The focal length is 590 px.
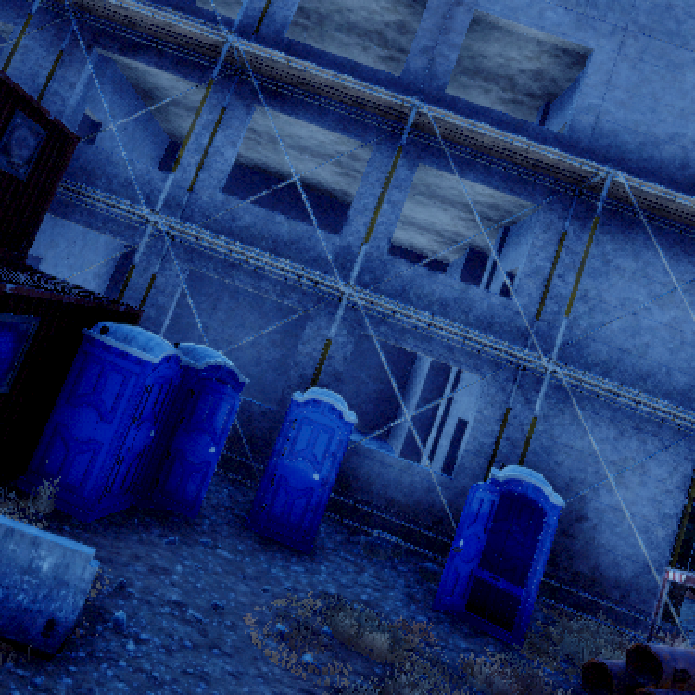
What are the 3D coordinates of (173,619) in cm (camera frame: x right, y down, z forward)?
(-182, 273, 657)

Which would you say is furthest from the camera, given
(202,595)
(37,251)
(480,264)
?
(480,264)

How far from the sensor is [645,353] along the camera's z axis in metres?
13.3

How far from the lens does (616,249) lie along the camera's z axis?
13249mm

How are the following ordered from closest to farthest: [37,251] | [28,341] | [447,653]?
[28,341] < [447,653] < [37,251]

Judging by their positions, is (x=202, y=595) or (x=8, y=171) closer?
(x=202, y=595)

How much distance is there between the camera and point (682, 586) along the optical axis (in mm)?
15330

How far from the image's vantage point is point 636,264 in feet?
43.6

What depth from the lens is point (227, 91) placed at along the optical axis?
1272 centimetres

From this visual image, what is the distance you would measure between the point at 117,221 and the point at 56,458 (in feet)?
21.1

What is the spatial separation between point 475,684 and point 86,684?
4715 mm

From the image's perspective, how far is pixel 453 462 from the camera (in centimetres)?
1588

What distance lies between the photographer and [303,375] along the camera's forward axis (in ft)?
42.4

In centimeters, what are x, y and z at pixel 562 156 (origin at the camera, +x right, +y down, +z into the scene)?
(427, -386, 1160)

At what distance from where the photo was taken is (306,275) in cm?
1115

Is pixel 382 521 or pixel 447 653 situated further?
pixel 382 521

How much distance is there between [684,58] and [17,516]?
51.8 ft

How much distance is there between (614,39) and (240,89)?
8.79 m

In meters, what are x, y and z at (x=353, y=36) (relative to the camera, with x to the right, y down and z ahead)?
(0.18, -9.51, 16.79)

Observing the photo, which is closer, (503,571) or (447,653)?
(447,653)

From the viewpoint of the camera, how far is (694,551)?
2039cm

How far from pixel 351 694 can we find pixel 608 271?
10.2 m

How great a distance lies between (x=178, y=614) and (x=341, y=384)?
60.3 feet
